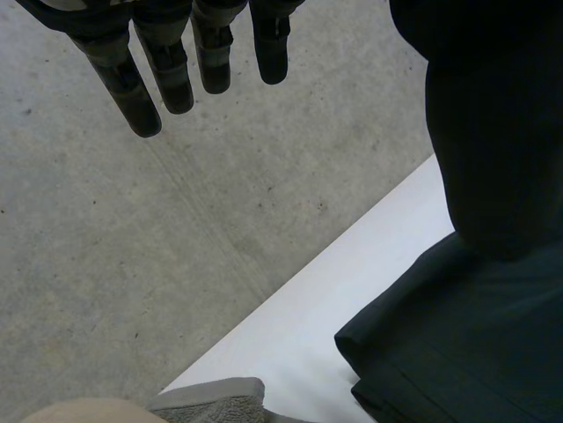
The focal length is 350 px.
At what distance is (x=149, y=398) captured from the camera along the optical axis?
1.850 ft

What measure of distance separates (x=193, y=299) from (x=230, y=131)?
0.32m

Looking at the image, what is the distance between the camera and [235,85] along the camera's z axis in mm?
680

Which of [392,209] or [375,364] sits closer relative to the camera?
[375,364]

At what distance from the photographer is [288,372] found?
1.264 feet

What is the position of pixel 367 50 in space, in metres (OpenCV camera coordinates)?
(0.203, -0.391, 0.821)

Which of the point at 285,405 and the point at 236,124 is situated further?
the point at 236,124

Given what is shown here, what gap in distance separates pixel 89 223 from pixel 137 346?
0.712 ft

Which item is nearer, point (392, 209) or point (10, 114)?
point (10, 114)

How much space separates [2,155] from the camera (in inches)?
20.49

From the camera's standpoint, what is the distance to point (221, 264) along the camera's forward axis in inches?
24.96

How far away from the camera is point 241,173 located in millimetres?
667

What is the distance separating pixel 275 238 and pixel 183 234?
6.96 inches

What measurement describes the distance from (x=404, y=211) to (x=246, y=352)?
36.2 cm

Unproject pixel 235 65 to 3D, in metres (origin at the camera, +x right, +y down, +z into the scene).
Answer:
(-0.094, -0.296, 0.685)

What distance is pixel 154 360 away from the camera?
0.57m

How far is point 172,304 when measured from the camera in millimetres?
594

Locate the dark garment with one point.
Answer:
[466,345]
